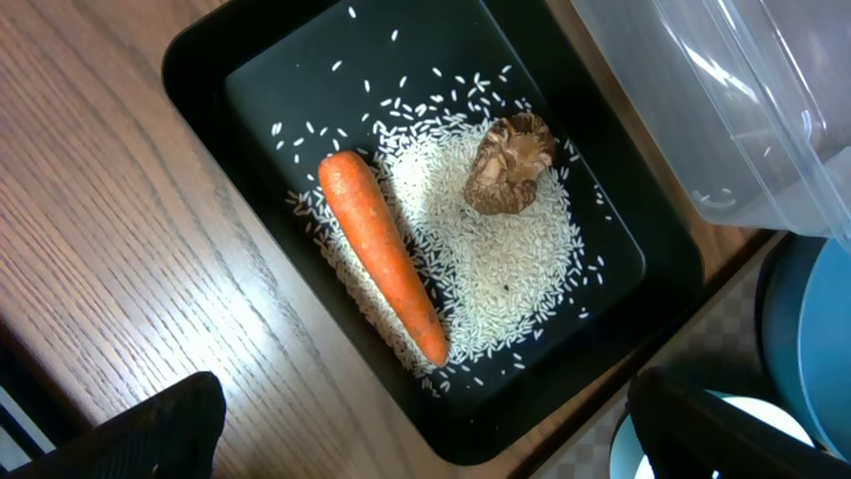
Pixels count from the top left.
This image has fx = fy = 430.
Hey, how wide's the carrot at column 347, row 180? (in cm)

2.4 cm

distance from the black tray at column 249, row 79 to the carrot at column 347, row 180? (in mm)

88 mm

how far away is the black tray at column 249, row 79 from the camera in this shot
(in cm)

24.5 cm

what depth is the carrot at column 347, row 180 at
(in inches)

8.9 in

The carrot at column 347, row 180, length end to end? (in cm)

13.2 cm

